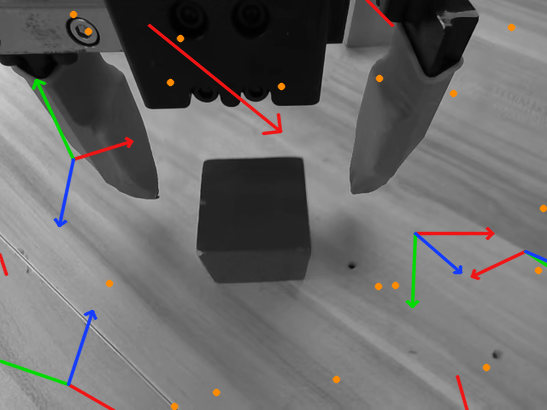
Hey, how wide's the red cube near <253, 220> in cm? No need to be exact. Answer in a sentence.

For the red cube near <253, 220>, the width is 4 cm.

